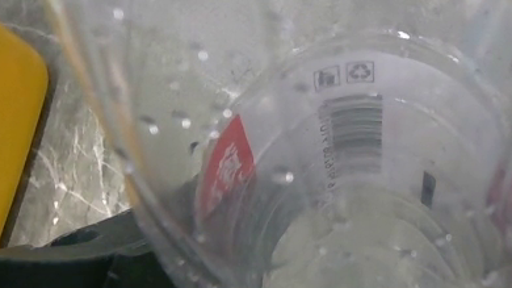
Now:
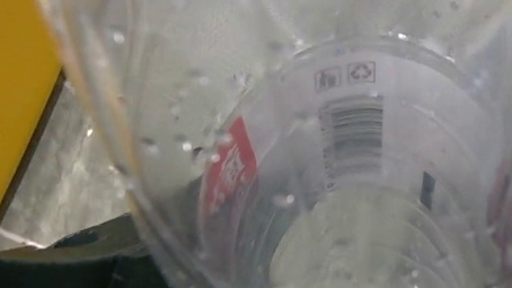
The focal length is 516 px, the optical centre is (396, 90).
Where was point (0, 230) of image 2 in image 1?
out of view
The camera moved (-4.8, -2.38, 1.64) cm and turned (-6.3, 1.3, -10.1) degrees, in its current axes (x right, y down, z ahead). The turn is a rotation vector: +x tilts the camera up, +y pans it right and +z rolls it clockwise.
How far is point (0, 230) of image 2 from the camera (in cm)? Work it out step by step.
In image 1: out of view, so can't triangulate
Depth by eye ≈ 29.7 cm
